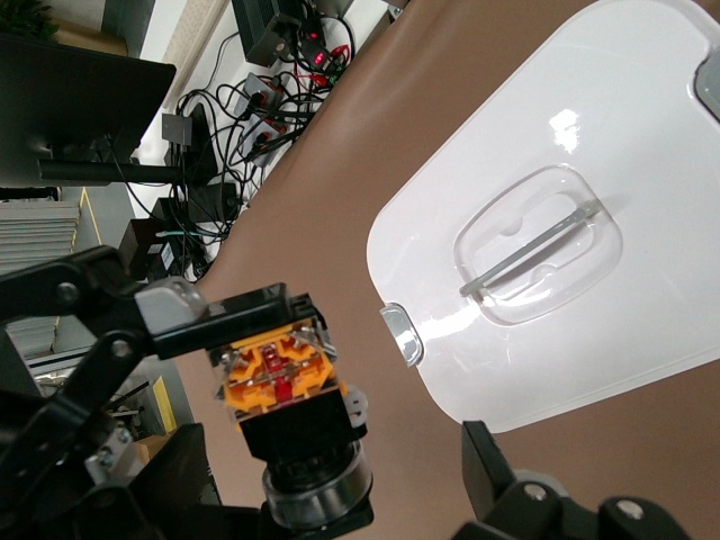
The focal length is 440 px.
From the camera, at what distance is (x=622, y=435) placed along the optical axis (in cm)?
44.5

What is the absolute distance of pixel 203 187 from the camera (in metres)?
1.038

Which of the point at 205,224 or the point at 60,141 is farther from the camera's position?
the point at 205,224

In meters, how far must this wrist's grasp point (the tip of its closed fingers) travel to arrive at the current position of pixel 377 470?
0.605

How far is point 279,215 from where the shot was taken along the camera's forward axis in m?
0.830

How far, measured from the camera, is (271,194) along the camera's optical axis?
84.3cm

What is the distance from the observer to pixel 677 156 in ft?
0.865

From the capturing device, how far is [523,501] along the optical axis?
100 millimetres

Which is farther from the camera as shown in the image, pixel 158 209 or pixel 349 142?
pixel 158 209

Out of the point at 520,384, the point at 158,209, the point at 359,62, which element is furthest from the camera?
the point at 158,209

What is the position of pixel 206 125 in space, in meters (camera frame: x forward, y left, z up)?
(1.009, 0.364, 0.341)

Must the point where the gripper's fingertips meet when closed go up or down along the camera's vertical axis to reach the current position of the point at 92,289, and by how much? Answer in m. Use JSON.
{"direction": "up", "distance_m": 0.055}

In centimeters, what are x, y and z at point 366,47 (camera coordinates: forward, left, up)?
(65.2, -0.5, 33.7)

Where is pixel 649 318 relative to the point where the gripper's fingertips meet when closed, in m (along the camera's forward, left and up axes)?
(0.122, -0.201, 0.029)

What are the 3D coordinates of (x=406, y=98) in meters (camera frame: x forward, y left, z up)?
(0.590, -0.060, 0.236)

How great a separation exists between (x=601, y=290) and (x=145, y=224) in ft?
3.761

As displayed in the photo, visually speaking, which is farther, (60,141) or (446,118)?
(60,141)

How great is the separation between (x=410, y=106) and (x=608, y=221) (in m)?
0.363

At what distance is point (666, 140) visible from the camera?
0.267 metres

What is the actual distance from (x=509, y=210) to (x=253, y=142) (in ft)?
2.099

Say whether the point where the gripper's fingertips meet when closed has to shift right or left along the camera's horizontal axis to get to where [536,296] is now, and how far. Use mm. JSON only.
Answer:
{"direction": "right", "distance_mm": 146}

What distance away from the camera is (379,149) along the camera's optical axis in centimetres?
63.6

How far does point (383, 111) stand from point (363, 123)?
0.133ft

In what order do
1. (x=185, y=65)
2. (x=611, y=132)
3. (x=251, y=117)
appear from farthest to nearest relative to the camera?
(x=185, y=65), (x=251, y=117), (x=611, y=132)

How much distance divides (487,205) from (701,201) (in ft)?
0.465

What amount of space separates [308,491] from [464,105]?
50.1cm

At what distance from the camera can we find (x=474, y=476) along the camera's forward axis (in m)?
0.133
